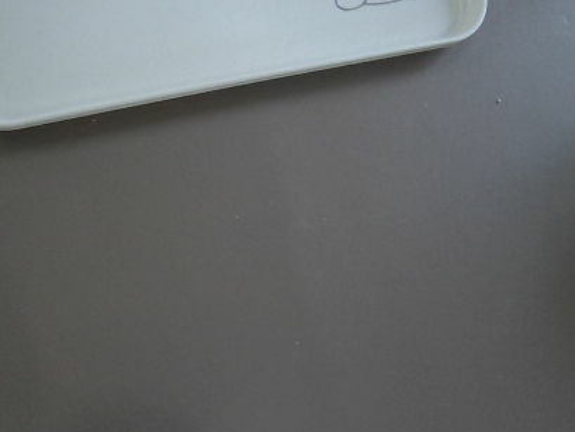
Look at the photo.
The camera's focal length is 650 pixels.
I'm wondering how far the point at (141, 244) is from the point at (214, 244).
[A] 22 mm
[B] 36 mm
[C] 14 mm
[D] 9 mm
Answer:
B
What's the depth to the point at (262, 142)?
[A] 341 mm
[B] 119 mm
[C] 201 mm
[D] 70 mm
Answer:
A
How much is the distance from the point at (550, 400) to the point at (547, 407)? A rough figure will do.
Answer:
4 mm
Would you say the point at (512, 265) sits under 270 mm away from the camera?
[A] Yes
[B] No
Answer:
B
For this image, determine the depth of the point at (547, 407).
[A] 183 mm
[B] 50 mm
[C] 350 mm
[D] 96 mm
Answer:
C
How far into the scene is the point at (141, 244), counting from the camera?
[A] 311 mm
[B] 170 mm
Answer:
A
